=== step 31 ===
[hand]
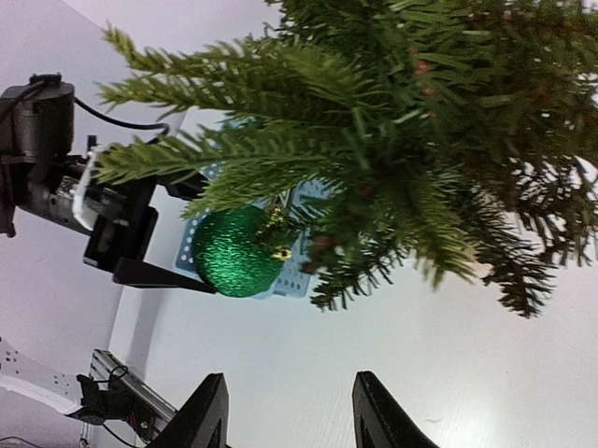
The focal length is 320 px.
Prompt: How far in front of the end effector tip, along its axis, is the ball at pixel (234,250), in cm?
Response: 13.7 cm

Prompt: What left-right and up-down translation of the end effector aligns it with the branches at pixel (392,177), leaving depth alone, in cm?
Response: 3.4 cm to the right, 5.7 cm up

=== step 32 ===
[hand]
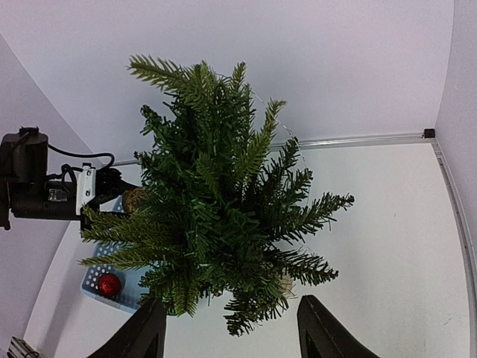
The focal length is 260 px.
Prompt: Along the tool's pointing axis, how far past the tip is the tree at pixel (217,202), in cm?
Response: 11.6 cm

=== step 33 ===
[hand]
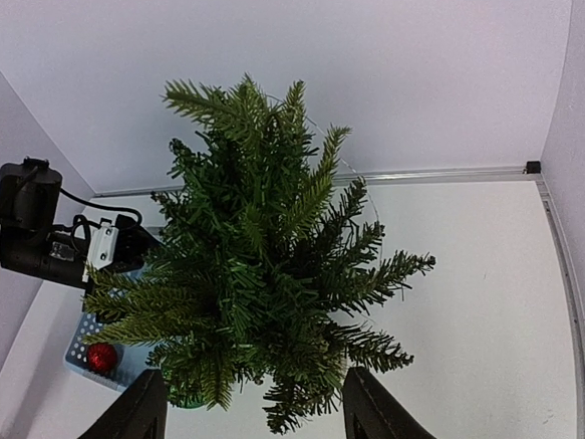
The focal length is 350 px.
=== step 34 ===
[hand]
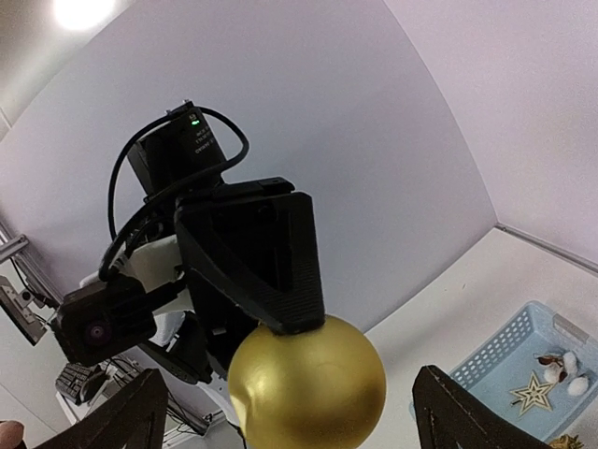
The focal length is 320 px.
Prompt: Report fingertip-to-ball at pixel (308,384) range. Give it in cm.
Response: 1.5 cm

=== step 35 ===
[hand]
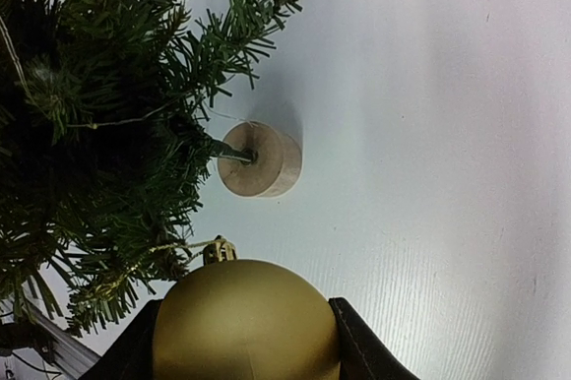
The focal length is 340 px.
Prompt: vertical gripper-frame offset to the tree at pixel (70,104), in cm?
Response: 6.0 cm up

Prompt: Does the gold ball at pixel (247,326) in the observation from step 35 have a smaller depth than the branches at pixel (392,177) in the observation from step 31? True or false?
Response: true

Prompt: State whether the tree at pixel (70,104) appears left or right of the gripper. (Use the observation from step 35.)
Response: left

